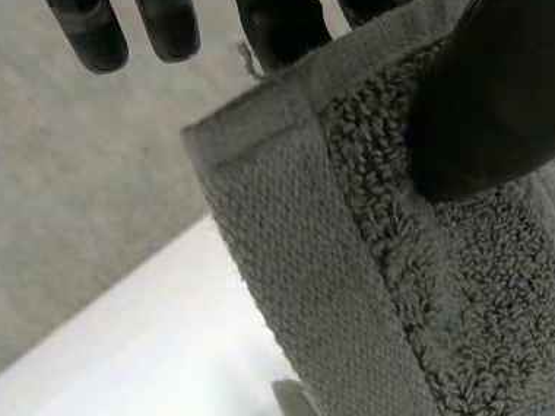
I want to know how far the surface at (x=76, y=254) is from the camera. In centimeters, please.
64.3 cm

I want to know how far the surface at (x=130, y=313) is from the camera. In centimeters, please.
56.7 cm

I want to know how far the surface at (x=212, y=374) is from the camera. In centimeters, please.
39.9 cm

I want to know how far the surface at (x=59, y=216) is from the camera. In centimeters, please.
62.8 cm

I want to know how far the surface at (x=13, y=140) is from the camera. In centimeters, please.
59.8 cm

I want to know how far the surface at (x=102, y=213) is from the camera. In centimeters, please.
64.3 cm

